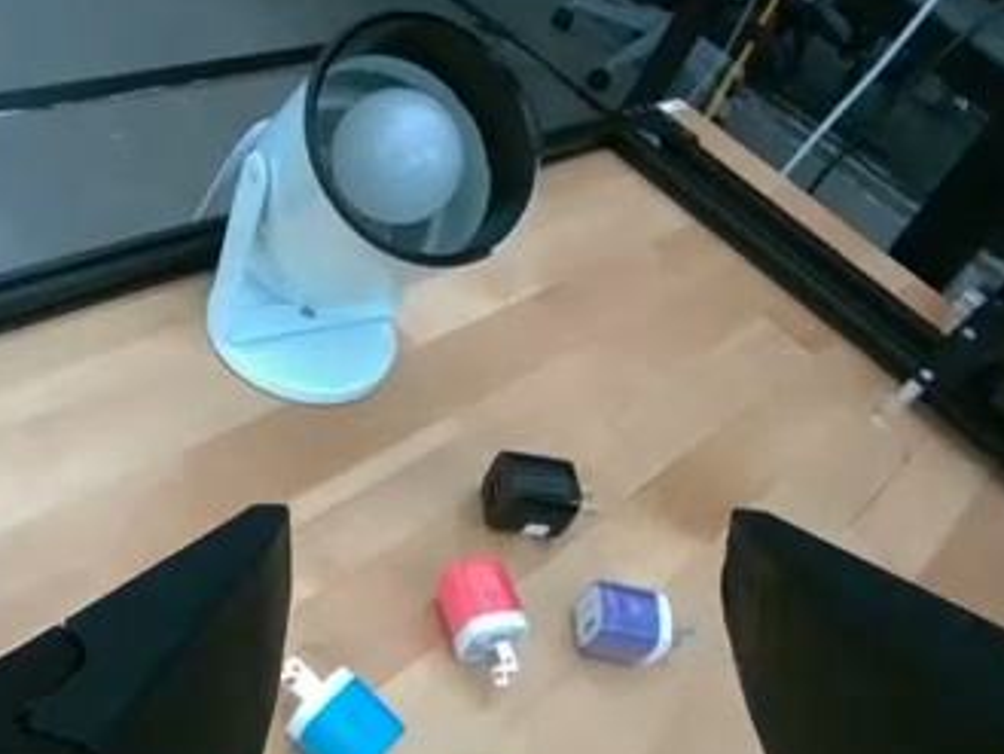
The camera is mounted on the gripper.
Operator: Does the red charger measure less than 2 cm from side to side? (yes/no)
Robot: no
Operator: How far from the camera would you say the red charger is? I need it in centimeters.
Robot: About 42.6 cm.
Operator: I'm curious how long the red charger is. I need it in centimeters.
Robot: Around 5.8 cm, longest side.
